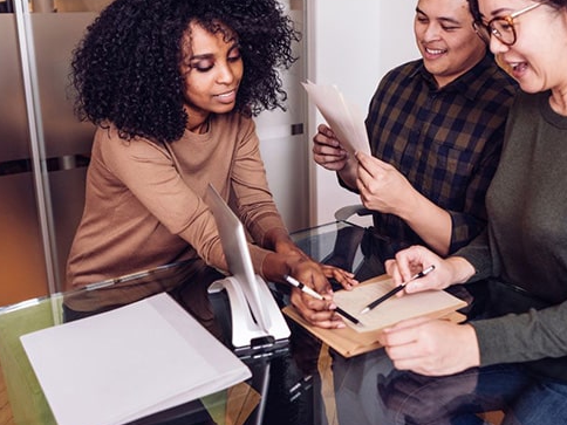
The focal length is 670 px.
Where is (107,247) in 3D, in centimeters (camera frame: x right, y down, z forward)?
(-43, 9, 169)

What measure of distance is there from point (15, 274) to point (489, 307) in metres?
1.94

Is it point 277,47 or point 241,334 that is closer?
point 241,334

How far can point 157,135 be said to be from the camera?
1578mm

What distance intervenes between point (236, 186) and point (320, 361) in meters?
0.80

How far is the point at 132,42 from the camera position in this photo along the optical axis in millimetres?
1601

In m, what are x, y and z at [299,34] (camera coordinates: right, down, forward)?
(0.07, -0.80, 2.95)

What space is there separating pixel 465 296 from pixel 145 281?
0.67 metres

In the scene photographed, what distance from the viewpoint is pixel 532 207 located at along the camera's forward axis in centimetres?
118

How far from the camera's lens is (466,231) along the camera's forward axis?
5.04 feet

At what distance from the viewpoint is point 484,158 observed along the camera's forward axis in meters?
1.61

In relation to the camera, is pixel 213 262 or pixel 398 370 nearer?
pixel 398 370

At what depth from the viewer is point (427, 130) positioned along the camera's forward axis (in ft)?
5.77

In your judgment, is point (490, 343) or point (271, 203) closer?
point (490, 343)

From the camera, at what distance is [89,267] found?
1690mm

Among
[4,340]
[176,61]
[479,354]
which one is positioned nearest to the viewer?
[479,354]

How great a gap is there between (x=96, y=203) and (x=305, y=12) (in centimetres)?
162

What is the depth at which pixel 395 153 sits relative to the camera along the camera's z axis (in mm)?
1880

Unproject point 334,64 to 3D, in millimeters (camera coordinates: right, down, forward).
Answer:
(234, -676, 3006)

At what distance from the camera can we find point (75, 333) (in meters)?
1.22

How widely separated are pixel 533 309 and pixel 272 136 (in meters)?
2.11

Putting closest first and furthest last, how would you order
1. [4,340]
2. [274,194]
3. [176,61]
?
[4,340] → [176,61] → [274,194]

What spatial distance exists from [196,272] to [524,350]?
0.75 metres
